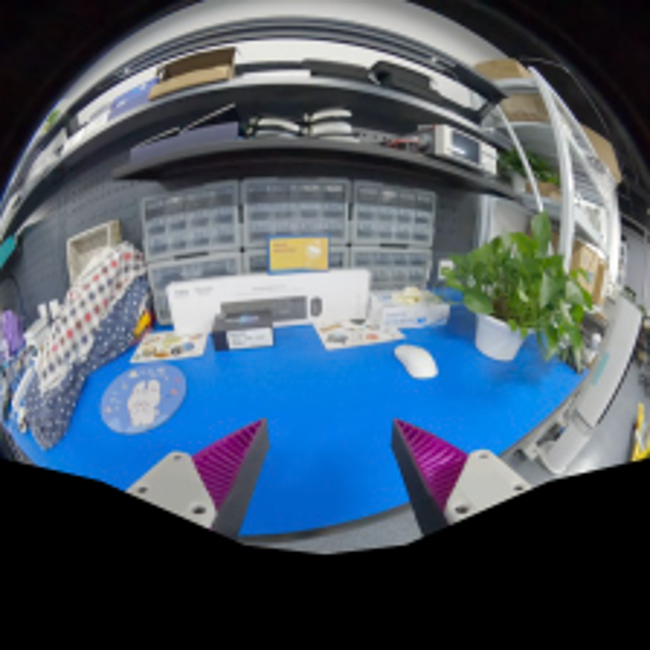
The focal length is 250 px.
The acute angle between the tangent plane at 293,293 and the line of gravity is 0°.
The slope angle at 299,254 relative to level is 89°.
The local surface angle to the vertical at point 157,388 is 89°.
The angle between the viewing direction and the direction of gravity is 63°.
